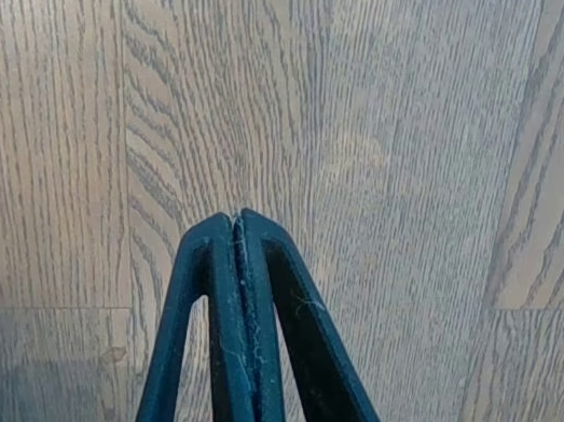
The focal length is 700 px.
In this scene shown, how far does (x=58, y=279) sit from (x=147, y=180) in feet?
0.320

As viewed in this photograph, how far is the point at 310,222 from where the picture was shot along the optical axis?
0.475 m

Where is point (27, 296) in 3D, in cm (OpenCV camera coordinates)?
(-18.2, 6.1, 47.3)

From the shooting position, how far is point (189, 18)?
422 mm

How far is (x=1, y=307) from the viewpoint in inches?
18.63

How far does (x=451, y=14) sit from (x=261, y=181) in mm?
149

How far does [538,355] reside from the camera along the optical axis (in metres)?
0.526

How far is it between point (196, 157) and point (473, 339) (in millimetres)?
239

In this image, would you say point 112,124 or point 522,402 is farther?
point 522,402

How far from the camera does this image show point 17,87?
0.424m

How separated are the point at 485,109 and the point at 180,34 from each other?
0.639 ft

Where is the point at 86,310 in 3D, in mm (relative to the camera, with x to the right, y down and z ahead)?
(-141, 72, 480)

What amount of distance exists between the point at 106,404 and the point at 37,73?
0.817ft

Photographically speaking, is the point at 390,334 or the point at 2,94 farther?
the point at 390,334

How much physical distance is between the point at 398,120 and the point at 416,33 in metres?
0.052

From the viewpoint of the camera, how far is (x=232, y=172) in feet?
1.500

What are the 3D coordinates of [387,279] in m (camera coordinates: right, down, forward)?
(0.070, 0.048, 0.494)

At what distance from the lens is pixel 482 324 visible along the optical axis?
1.684ft

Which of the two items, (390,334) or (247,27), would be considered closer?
(247,27)

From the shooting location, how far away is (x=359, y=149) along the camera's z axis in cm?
46.1

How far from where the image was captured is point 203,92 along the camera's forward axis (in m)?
0.438
